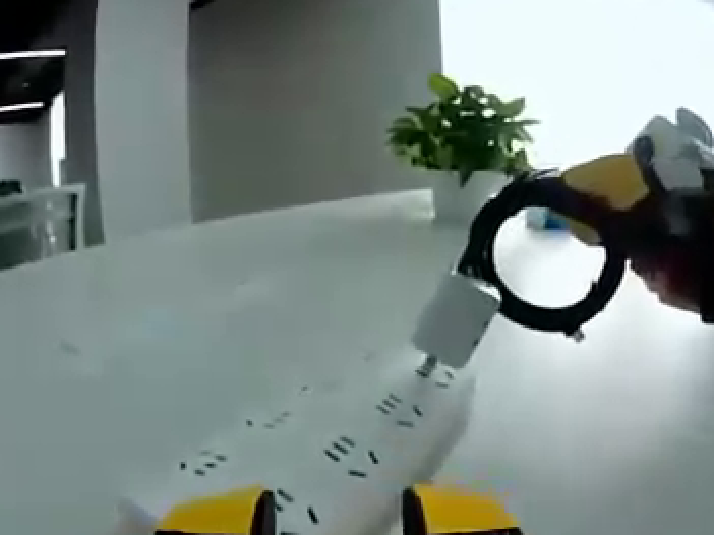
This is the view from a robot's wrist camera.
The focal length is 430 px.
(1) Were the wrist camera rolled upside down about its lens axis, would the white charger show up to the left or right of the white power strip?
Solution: left
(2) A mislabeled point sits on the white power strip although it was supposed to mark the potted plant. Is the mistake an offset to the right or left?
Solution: left
